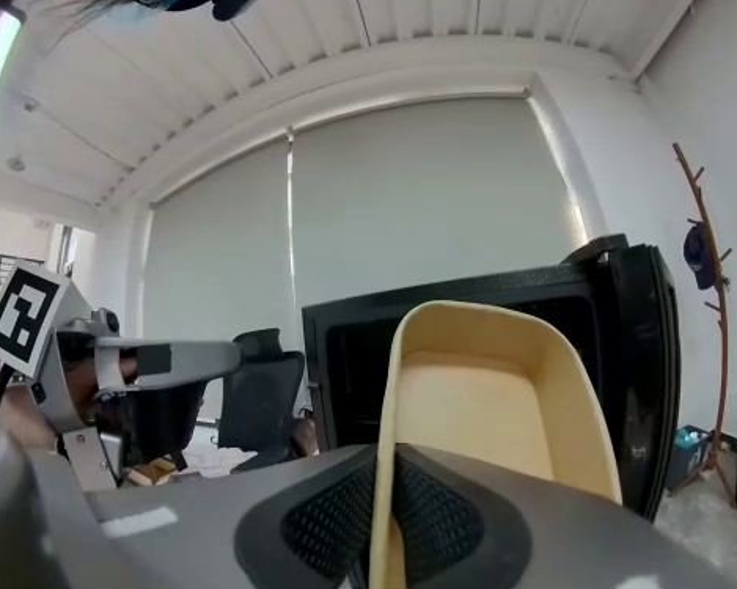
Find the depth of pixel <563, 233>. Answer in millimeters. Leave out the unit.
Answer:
1165
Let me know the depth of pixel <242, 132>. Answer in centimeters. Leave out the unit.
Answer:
165.0
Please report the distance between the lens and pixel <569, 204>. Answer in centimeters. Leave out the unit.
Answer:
117.3
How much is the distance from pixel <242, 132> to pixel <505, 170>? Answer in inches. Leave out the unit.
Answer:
75.8
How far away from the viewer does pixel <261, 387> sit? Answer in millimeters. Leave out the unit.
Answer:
1127
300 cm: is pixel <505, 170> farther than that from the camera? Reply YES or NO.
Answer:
NO
